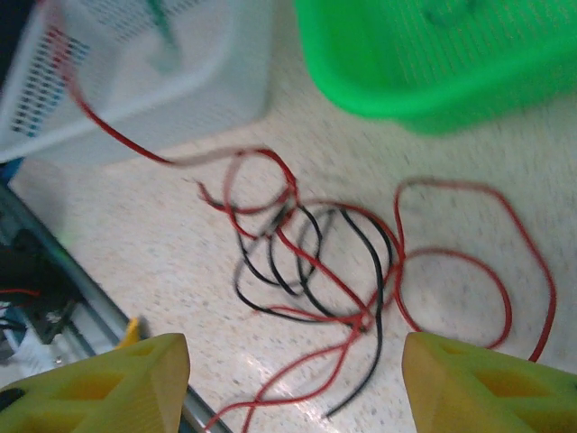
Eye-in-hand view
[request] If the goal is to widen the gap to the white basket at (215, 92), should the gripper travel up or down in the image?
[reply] Down
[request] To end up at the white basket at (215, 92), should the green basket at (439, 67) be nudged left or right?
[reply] Left
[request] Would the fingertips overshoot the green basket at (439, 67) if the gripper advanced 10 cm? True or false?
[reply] False
